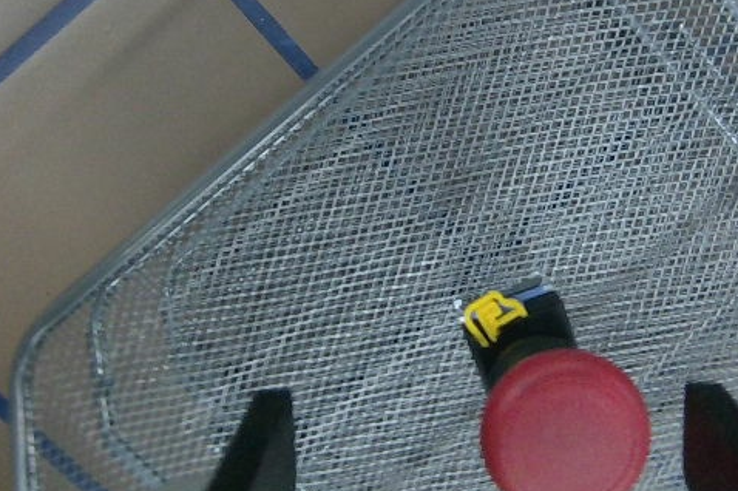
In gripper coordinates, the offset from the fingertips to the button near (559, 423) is 0.019 metres right, 0.009 metres down and 0.011 metres forward.
